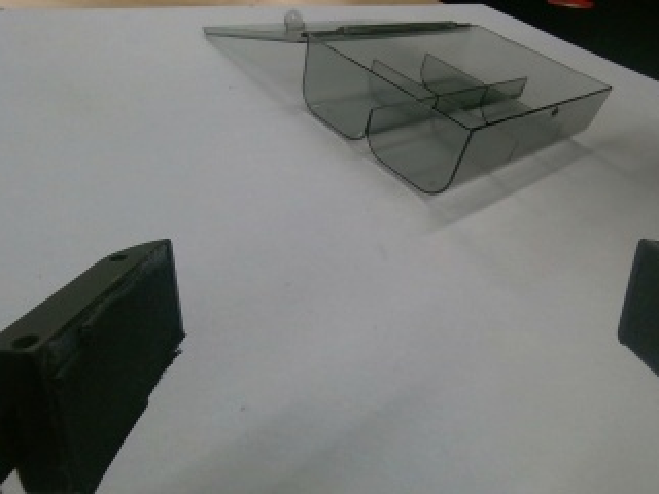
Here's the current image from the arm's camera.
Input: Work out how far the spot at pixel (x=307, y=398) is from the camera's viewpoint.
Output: Around 14.1 centimetres
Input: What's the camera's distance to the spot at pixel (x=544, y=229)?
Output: Around 23.8 centimetres
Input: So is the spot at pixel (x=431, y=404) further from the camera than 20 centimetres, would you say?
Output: No
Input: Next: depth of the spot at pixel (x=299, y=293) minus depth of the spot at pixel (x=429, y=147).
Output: Around -5.1 centimetres
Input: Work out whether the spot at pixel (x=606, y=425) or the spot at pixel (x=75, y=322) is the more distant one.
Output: The spot at pixel (x=606, y=425)
